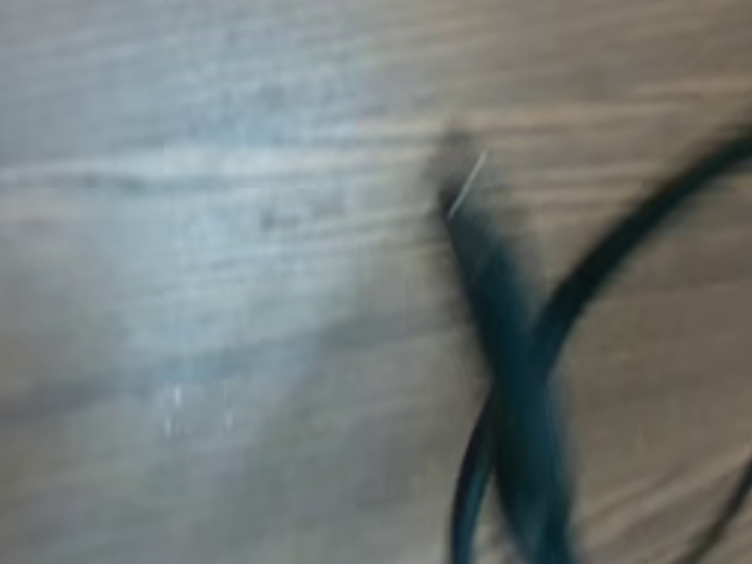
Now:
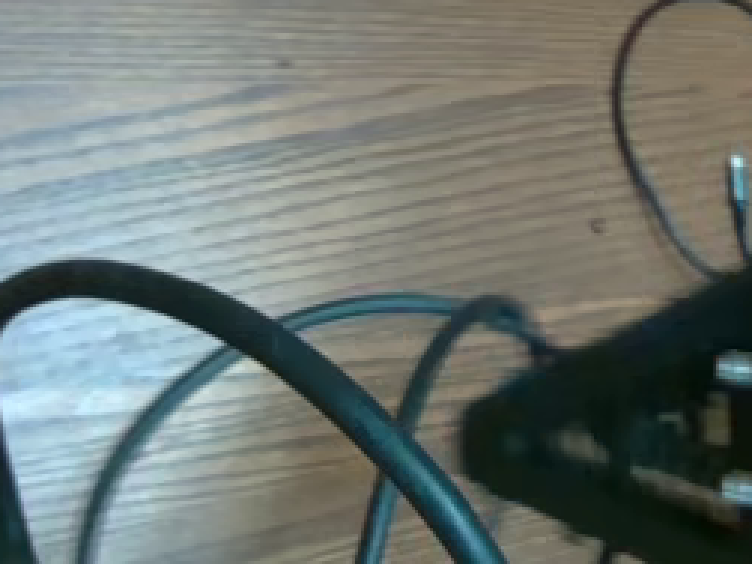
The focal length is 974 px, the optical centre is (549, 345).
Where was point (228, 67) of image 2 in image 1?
out of view
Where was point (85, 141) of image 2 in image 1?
out of view
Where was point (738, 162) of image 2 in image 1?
out of view
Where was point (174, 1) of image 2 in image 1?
out of view
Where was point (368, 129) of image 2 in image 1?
out of view
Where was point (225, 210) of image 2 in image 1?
out of view
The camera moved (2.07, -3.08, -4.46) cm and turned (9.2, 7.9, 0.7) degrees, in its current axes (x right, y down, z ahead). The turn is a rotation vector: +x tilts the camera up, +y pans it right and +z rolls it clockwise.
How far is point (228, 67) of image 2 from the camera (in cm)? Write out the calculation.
Match in image 1: out of view, so can't triangulate
Estimated depth ≈ 42.6 cm
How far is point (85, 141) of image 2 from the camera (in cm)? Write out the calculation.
Match in image 1: out of view, so can't triangulate
Estimated depth ≈ 38.8 cm
